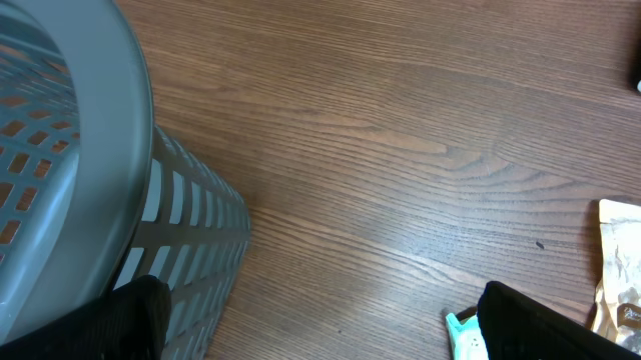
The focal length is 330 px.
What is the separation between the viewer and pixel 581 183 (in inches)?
13.12

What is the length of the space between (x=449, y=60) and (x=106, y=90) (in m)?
0.369

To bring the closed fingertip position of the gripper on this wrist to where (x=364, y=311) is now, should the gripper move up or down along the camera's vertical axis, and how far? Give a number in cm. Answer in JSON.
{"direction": "down", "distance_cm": 10.0}

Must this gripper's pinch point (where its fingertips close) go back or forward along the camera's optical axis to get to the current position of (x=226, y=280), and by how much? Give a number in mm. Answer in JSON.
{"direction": "forward", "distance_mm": 197}

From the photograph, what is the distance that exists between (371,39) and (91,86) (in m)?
0.352

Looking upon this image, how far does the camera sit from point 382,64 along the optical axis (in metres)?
0.379

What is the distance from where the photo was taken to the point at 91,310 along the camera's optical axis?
7.0 centimetres

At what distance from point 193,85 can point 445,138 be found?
11.96 inches

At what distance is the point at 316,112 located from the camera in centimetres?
37.6

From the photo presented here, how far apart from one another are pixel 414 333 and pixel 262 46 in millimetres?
366

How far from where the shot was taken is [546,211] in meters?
0.332

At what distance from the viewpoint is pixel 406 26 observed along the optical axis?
38.6 cm

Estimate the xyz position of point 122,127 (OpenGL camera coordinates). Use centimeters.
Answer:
(-5.3, 1.4, -8.6)

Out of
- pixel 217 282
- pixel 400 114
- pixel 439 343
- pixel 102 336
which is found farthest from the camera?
pixel 400 114

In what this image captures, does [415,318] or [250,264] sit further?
[250,264]

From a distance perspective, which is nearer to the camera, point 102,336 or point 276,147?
point 102,336

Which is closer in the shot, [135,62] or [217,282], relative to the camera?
[135,62]

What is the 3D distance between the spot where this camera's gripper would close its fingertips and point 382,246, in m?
0.256

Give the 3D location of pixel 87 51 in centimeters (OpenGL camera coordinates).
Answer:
(-6.6, 3.7, -9.0)

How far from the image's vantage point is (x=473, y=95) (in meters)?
0.362

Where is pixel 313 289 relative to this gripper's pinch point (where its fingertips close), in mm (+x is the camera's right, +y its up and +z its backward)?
(-8, -80, -245)

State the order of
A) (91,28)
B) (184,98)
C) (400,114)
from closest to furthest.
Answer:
(91,28) → (400,114) → (184,98)

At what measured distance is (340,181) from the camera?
0.358 m

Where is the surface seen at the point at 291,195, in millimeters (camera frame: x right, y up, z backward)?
(-33, -16, -360)

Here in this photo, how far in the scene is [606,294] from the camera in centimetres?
30.0

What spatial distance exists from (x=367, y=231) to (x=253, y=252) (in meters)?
0.124

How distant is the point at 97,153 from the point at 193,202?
0.089 meters
